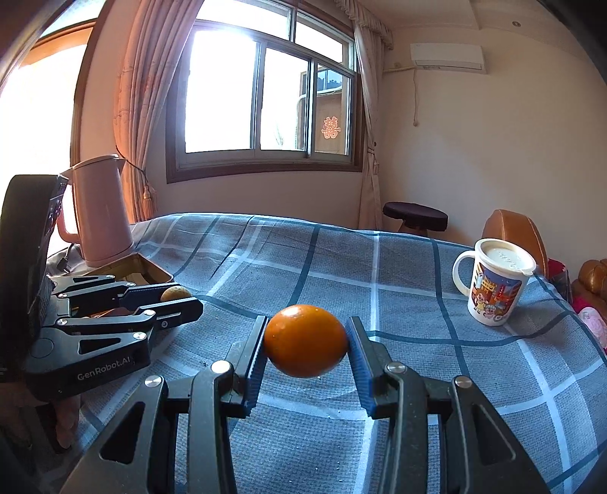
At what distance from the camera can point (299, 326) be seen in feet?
0.310

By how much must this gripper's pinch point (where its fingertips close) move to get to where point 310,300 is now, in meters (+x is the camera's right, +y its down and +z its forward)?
(0.004, 0.013, 0.170)

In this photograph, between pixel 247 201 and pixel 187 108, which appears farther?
pixel 247 201

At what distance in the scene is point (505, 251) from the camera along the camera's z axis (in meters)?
0.240

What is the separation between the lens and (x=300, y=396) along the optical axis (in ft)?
0.556

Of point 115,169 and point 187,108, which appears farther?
point 187,108

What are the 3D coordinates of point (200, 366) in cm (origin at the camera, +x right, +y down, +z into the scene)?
(-10.0, 9.8, 18.7)

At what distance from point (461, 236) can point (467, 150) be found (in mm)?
870

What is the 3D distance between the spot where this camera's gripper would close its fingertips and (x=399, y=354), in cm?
13.4

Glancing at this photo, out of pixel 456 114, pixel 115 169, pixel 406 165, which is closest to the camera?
pixel 115 169

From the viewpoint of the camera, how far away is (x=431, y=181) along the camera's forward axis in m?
2.013

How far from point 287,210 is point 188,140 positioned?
0.888m

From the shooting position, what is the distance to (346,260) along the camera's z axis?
36.0cm

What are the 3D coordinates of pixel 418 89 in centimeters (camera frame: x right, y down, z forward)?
(116.4, -179.1, 171.4)

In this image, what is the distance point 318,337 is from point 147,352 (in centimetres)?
8.9

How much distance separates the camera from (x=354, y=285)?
32.9cm

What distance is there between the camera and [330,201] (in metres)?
2.039

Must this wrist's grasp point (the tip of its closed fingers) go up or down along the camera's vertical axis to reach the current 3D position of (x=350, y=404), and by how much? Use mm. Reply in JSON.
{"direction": "down", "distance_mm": 77}

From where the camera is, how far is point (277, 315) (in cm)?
10.5

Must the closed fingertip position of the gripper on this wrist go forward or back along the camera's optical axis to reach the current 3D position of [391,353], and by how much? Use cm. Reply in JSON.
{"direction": "forward", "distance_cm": 7.9}

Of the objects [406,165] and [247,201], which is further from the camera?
[406,165]

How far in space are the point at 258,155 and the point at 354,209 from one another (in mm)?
1242

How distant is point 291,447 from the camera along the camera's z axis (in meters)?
0.125

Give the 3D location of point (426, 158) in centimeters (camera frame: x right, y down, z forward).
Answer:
(122.2, -104.2, 196.4)

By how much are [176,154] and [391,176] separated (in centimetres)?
209.7

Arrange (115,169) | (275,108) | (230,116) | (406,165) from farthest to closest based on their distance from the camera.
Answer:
(406,165) → (275,108) → (230,116) → (115,169)

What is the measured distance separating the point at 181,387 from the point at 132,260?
0.339m
